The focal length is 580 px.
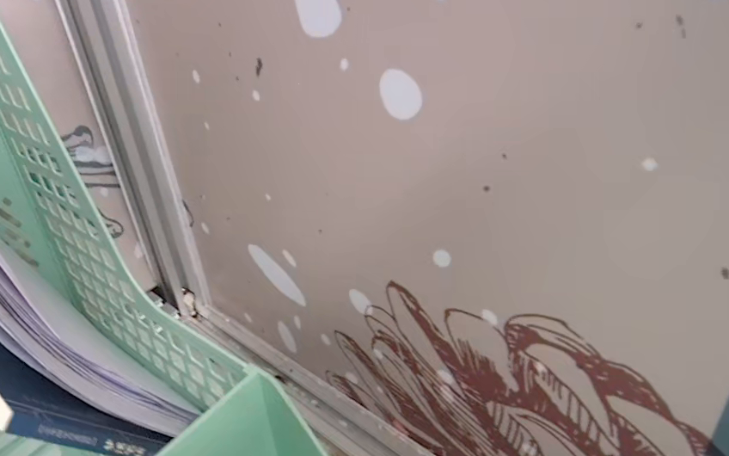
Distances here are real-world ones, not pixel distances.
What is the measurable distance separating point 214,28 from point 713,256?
0.279 meters

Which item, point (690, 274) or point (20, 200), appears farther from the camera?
point (20, 200)

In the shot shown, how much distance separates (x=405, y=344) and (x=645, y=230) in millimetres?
160

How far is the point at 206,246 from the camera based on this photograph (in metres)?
0.509

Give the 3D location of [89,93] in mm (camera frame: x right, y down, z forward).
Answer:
(-220, -105, 451)

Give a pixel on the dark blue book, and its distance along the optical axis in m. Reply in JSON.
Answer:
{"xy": [70, 432], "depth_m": 0.219}

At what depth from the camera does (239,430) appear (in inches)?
11.80

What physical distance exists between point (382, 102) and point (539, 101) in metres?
0.078

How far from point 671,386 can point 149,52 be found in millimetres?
372

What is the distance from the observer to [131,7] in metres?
0.424

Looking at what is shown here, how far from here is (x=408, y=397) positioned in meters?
0.416

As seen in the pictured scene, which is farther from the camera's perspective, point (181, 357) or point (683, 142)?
point (181, 357)

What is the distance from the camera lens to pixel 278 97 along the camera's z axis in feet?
1.207

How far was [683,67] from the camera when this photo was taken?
0.238 m

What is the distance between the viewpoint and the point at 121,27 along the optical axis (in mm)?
430

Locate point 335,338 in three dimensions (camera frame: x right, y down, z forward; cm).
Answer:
(-2.2, 7.7, 44.1)

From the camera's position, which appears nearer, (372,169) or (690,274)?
(690,274)

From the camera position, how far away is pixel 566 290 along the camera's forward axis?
0.306 metres
